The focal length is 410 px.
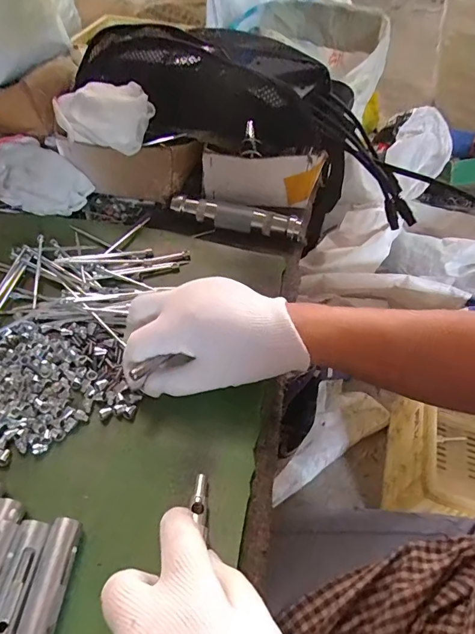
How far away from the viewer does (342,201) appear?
28.65 inches

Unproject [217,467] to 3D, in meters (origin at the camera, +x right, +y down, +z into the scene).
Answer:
(-0.013, 0.103, 0.284)

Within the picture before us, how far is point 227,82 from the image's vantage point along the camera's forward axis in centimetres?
41.9

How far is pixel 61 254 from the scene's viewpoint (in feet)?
1.294

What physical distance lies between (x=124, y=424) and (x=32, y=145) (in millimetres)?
311

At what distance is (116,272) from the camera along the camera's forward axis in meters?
0.388

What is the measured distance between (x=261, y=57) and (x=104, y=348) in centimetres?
33.3

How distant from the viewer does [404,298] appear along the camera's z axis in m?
0.641

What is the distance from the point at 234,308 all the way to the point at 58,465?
0.525 ft

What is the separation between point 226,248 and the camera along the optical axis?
0.422m

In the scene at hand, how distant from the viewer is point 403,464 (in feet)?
2.555

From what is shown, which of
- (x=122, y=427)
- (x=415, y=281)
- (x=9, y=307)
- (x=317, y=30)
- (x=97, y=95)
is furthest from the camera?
(x=317, y=30)

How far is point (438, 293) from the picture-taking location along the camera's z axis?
60.9 centimetres

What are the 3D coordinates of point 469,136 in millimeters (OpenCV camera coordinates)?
(614, -477, 1094)

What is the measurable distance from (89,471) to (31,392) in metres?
0.079

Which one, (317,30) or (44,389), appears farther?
(317,30)

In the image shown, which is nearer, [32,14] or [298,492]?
[32,14]

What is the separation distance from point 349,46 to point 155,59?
49.0 cm

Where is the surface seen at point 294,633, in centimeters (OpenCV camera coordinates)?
(4.4, 24.3, 31.8)

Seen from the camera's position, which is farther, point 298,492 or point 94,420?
point 298,492

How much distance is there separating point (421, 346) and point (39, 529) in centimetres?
28.3

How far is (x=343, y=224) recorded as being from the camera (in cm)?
69.9

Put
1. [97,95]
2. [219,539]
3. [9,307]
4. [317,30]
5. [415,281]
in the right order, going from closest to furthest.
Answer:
1. [219,539]
2. [9,307]
3. [97,95]
4. [415,281]
5. [317,30]
